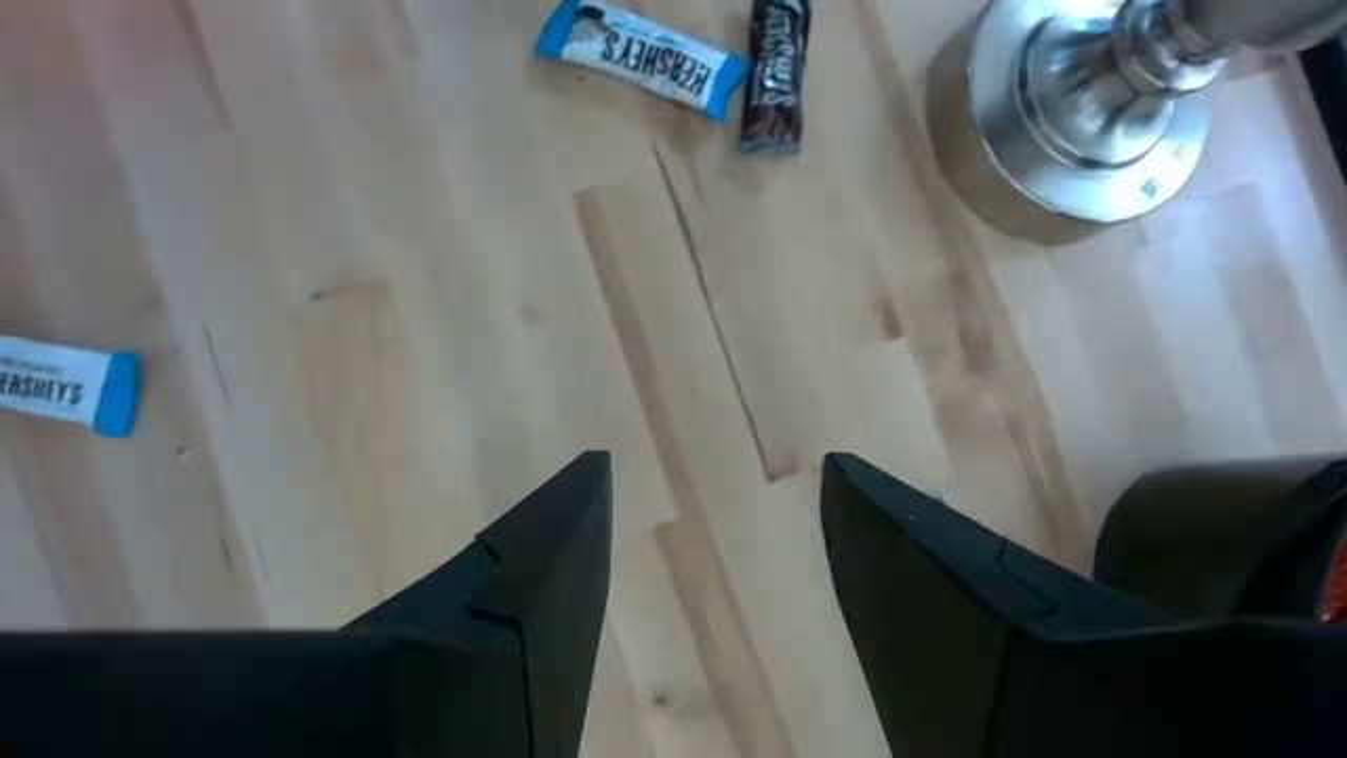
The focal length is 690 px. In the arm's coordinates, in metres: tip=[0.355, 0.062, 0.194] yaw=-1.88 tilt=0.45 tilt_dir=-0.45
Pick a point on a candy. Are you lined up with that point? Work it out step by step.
Candy: at (596, 34)
Spot straight below the gripper: (663, 453)
Error right in the image ≈ -0.032 m
Error up in the image ≈ 0.186 m
Image right, in the arm's axes = (cos(yaw), sin(yaw)) = (cos(-1.88), sin(-1.88)) = (-0.304, -0.953)
Image up, in the arm's axes = (-sin(yaw), cos(yaw)) = (0.953, -0.304)
Move = error right × image right + error up × image up = -0.032 × (-0.304, -0.953) + 0.186 × (0.953, -0.304) = (0.187, -0.026) m
Goal = tip + move = (0.355, 0.062) + (0.187, -0.026) = (0.542, 0.036) m
Distance to move = √(0.187² + (-0.026)²) = 0.189 m
Lined up (within 0.02 m)? 0.189 ≥ 0.02, so no
